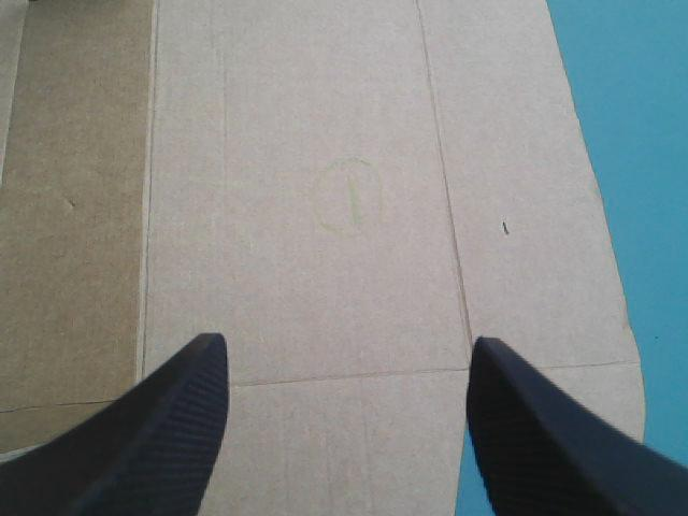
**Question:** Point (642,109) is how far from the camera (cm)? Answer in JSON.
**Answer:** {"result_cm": 37.4}

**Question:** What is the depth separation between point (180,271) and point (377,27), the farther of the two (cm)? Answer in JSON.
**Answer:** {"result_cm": 7.1}

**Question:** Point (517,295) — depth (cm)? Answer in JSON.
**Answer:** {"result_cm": 32.4}

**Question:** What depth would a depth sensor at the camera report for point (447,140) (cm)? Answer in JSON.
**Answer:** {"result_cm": 35.8}

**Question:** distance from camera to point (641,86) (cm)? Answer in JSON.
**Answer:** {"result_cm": 38.1}

